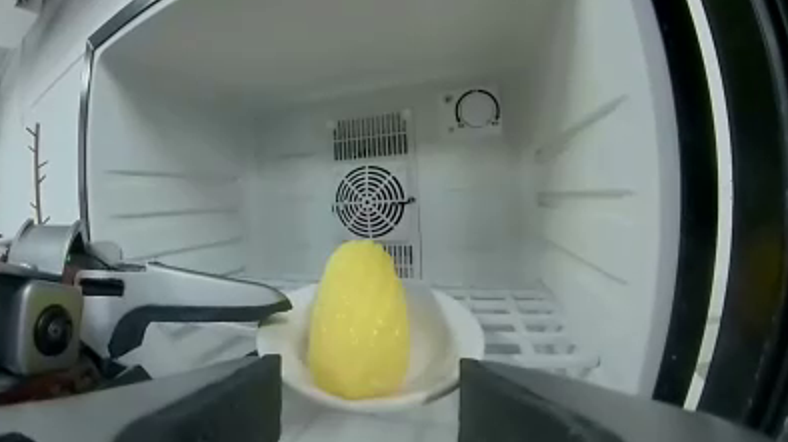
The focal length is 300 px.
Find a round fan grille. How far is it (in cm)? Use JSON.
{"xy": [371, 199], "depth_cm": 35.1}
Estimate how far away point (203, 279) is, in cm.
13.3
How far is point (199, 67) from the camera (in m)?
0.256
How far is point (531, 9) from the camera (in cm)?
18.3
